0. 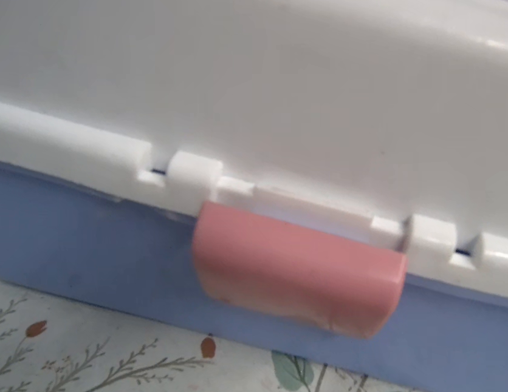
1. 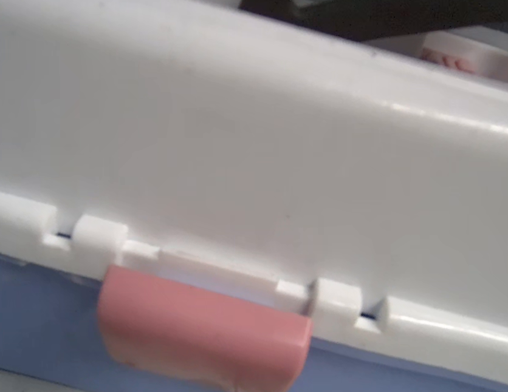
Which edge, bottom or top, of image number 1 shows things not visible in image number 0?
Top
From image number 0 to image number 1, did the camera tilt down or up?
Up
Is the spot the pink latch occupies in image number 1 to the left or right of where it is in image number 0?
Left
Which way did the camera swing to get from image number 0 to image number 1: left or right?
Right
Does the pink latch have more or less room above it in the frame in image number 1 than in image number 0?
More
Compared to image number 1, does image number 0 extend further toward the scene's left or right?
Left
